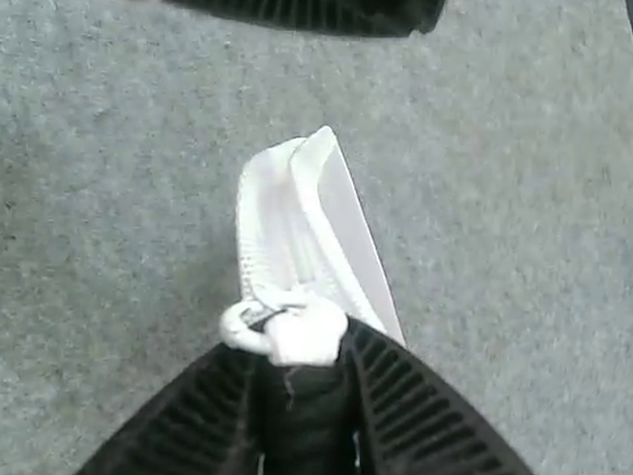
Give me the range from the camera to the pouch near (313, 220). 5.5 inches
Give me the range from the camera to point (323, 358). 4.4 inches
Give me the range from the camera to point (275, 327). 4.6 inches
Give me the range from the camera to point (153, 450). 3.6 inches
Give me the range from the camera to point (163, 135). 12.6 inches
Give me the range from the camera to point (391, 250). 14.5 inches
